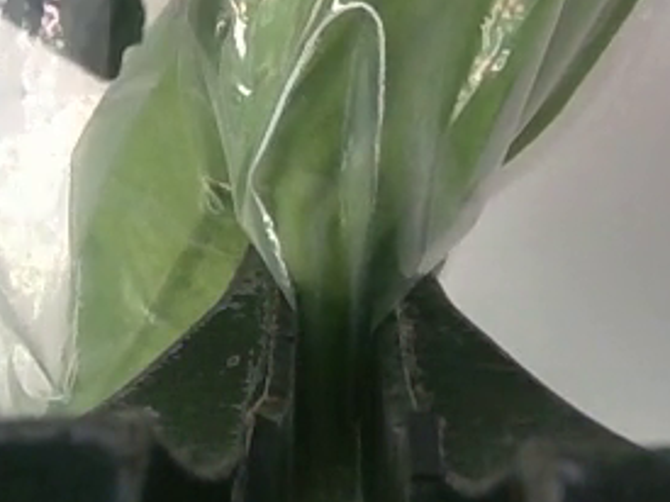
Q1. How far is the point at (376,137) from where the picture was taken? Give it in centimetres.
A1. Approx. 10.4 cm.

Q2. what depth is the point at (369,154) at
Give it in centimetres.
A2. Approx. 10.5 cm.

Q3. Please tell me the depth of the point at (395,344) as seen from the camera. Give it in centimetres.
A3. Approx. 9.9 cm.

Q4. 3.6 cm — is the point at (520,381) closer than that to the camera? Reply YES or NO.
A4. NO.

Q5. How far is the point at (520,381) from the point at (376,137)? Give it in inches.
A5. Approx. 1.2 in.

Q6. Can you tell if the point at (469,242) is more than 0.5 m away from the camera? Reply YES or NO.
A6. NO.

